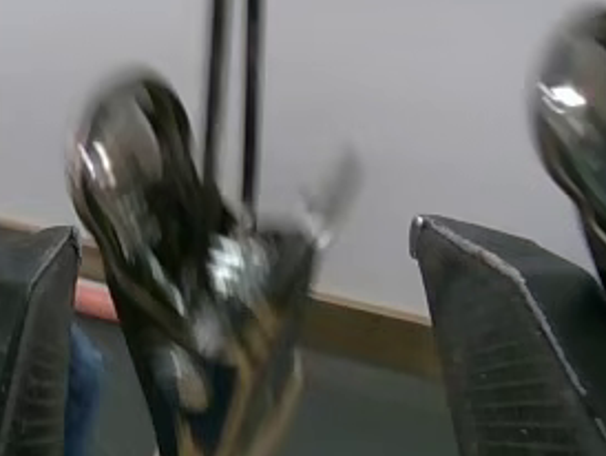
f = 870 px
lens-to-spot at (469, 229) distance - 10.5 cm
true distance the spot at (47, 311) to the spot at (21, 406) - 1.4 cm
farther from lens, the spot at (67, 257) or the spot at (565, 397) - The spot at (67, 257)
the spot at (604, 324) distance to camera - 8.0 cm
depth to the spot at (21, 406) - 7.1 cm
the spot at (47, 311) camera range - 8.3 cm
